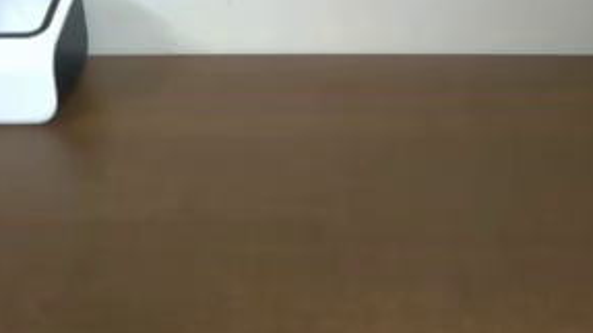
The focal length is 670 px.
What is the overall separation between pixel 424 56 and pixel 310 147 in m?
0.198

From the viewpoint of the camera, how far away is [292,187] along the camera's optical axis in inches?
17.45

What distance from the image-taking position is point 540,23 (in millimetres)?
610

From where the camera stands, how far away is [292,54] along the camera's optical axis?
2.080 ft

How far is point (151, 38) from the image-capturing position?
630 millimetres

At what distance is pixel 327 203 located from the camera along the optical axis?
427mm

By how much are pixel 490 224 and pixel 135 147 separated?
0.829 feet

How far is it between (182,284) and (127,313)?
0.033m

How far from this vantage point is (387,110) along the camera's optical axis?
0.531 m

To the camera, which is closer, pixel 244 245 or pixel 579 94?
pixel 244 245

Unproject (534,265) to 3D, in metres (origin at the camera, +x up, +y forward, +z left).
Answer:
(-0.054, 0.375, -0.131)

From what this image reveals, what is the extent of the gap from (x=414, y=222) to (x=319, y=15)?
27.1 cm

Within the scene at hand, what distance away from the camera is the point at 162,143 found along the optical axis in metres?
0.494

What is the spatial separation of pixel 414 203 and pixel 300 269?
0.095 m

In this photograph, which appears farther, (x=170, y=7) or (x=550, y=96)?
(x=170, y=7)

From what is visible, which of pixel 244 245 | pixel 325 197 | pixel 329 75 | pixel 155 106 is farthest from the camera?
pixel 329 75

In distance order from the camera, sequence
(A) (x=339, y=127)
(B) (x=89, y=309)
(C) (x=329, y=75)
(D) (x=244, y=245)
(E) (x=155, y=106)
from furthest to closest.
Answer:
(C) (x=329, y=75) > (E) (x=155, y=106) > (A) (x=339, y=127) > (D) (x=244, y=245) > (B) (x=89, y=309)

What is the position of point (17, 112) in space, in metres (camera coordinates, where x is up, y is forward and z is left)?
(0.042, 0.511, 0.215)

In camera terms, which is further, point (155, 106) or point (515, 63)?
point (515, 63)

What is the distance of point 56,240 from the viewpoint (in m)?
0.397

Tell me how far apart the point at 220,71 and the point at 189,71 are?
2.8 centimetres

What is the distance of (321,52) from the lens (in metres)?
0.633

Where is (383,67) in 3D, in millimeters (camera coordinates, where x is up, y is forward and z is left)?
(90, 602, -78)
